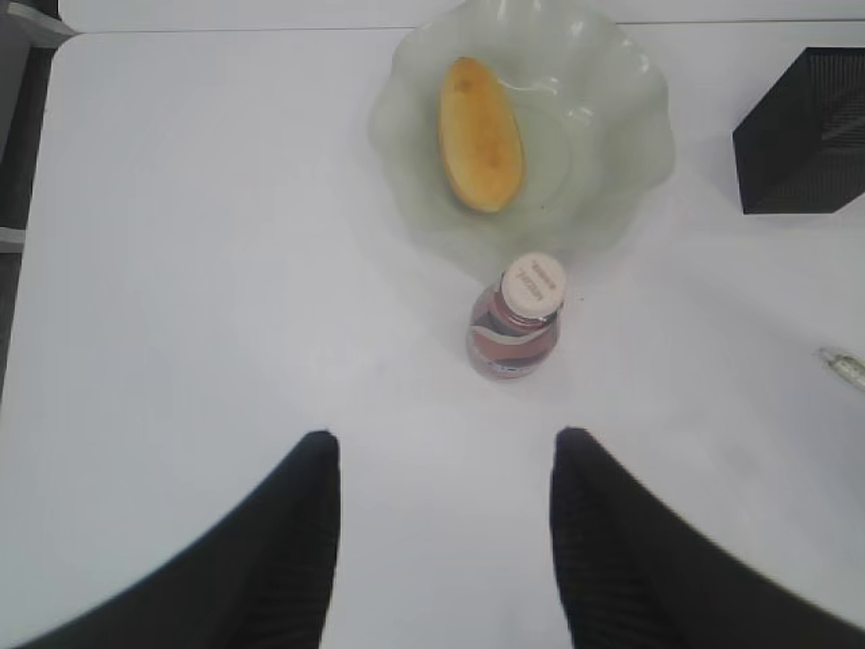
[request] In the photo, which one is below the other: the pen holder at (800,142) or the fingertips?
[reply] The fingertips
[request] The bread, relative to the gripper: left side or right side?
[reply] Right
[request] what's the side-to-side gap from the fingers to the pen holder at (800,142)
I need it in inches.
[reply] Right by 9.2 inches
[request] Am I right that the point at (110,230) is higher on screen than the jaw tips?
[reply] Yes
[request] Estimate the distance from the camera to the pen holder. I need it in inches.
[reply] About 17.2 inches
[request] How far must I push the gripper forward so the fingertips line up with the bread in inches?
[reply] About 14.8 inches
